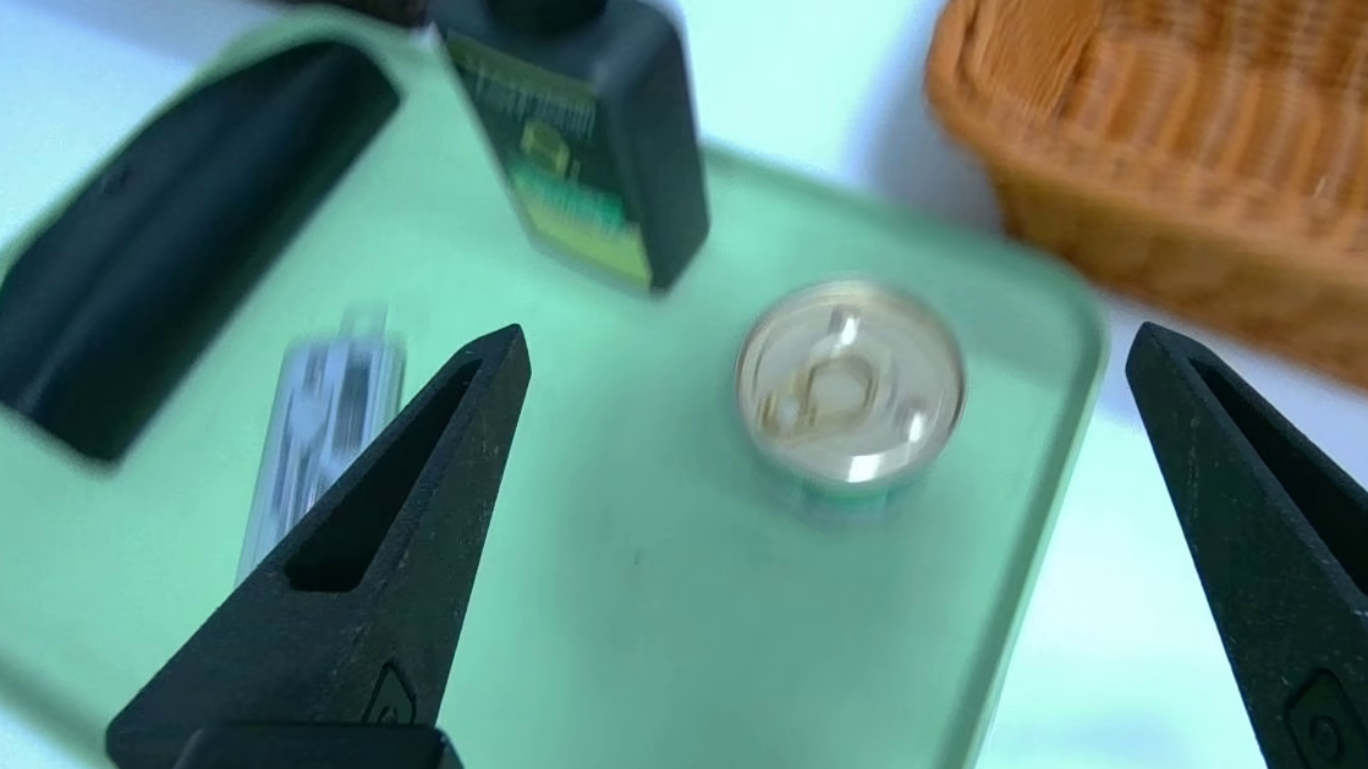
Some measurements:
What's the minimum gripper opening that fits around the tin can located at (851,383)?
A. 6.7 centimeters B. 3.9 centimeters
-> A.
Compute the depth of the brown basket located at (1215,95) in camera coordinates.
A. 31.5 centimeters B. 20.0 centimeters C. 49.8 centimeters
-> A.
